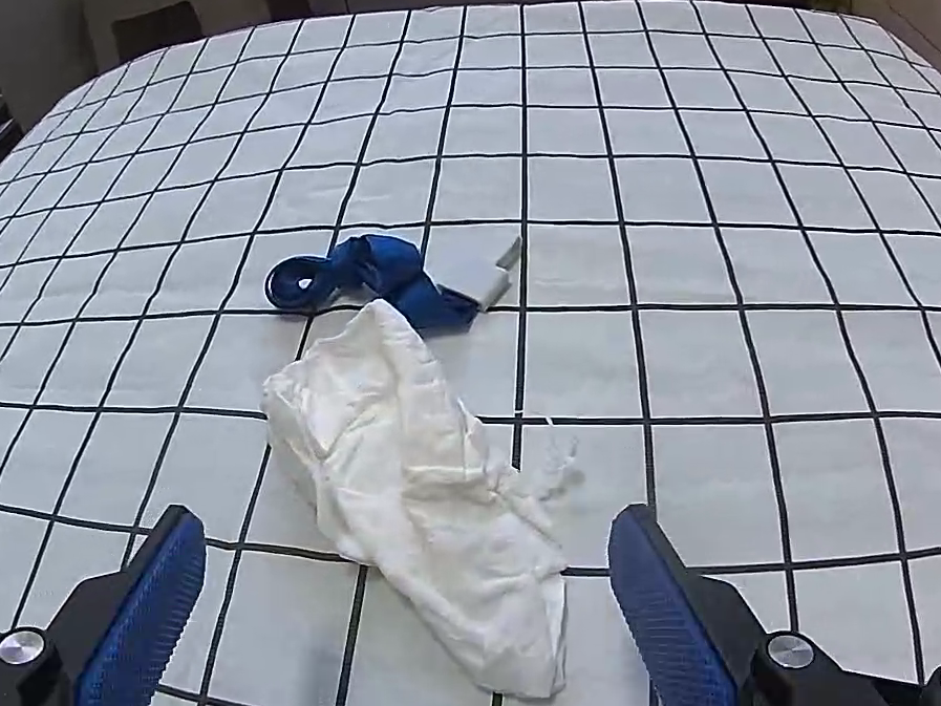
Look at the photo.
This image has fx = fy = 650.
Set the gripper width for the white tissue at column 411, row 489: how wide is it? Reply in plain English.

My estimate is 0.04m.

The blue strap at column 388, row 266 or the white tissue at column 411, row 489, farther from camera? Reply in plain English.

The blue strap is farther.

